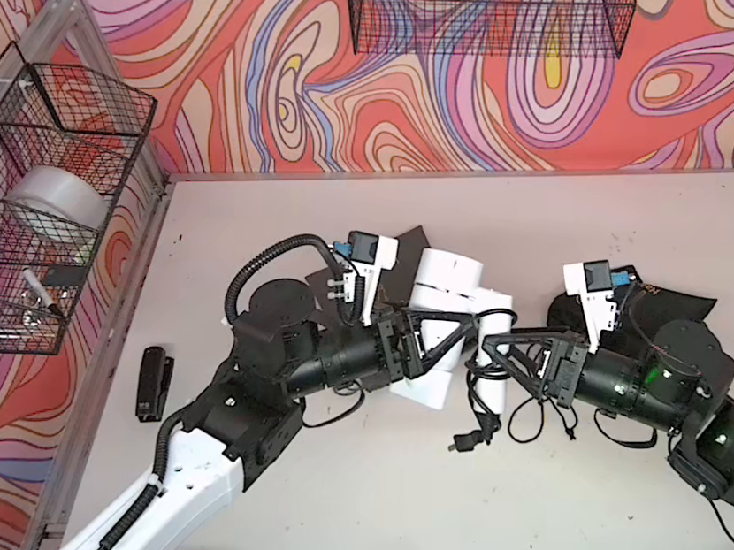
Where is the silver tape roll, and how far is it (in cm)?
(46, 186), 77.1 cm
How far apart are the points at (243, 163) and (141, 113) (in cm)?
37.1
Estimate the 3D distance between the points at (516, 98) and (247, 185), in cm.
53.6
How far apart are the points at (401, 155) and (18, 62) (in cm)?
62.6
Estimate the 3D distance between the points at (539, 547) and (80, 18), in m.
0.987
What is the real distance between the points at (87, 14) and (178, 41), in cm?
13.0
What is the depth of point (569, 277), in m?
0.653
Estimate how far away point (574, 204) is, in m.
1.204
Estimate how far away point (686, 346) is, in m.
0.568
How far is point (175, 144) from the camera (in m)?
1.206
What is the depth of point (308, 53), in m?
1.075
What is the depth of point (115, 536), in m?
0.455
